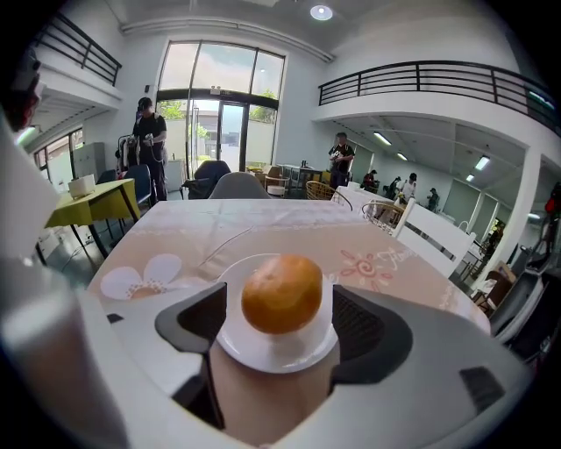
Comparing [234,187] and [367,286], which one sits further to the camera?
[234,187]

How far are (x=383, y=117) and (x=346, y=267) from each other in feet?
14.50

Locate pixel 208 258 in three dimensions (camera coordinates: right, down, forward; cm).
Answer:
(-11.3, 5.8, 19.1)

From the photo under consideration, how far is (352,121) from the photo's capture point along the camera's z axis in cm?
337.1

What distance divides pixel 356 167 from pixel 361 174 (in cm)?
62.7

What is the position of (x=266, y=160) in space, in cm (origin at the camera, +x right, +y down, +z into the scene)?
(-44.0, -199.2, 409.1)

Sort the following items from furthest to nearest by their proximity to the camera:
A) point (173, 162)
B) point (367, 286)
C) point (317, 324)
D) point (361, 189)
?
point (173, 162) > point (361, 189) > point (367, 286) > point (317, 324)

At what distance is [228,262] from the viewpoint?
19.0 centimetres

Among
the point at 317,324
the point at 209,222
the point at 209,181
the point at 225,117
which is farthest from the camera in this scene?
the point at 225,117

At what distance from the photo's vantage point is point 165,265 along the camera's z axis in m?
0.16

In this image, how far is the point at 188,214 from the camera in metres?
0.30

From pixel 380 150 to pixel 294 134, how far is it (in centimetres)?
481.4

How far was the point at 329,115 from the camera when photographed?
309.0 cm

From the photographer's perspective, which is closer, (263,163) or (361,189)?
(361,189)

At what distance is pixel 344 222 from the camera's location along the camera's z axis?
391 millimetres

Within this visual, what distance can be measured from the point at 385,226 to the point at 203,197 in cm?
186.7

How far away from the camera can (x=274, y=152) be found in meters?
3.85

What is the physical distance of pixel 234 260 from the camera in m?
0.20

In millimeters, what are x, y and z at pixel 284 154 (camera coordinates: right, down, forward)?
(157, -2140, 3955)

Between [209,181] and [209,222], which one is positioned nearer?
[209,222]

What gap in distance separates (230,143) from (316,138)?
281.6 cm

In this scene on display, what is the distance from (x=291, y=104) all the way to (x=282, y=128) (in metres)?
0.83

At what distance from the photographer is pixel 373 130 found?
133.43 inches
